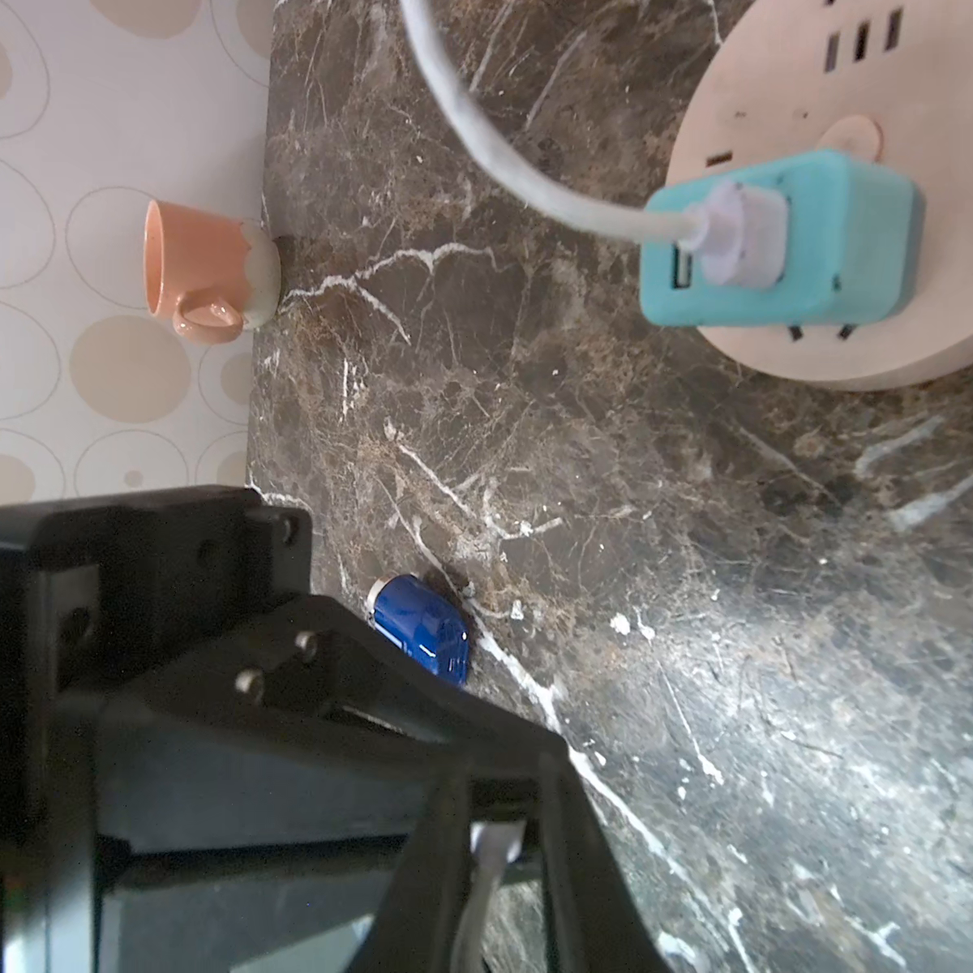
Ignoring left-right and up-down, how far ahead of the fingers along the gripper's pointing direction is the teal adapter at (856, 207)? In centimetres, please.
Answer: 3.7 cm
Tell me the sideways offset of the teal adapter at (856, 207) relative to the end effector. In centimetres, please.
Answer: 5.7 cm to the right
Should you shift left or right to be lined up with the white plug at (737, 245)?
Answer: right
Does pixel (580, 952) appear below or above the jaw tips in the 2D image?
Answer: below
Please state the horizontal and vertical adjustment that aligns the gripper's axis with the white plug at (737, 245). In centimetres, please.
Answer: 3.4 cm to the right / 8.1 cm up
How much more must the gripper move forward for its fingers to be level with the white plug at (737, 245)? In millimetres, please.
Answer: 27 mm
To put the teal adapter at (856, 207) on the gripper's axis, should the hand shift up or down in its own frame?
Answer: up
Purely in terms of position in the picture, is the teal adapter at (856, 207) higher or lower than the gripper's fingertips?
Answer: higher
